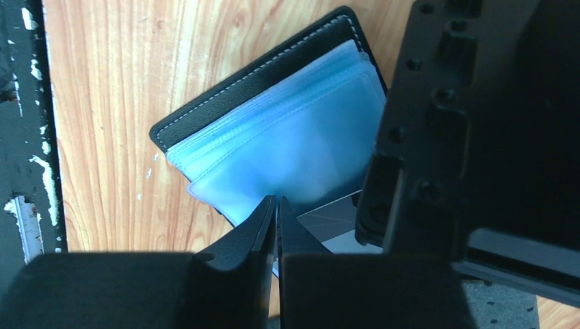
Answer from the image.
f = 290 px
Which is further off, the spot at (191, 242) or the spot at (151, 132)? Answer: That would be the spot at (191, 242).
How far from the spot at (174, 93) is the spot at (354, 75), in centimeters? Answer: Around 7.9 cm.
Between the spot at (191, 242) and the spot at (151, 132), what's the distance, in centimeters? Answer: I'd say 7.1 cm.
What's the z-distance of the spot at (354, 75) from the camera, in centimeters? Answer: Estimated at 11.8 cm.
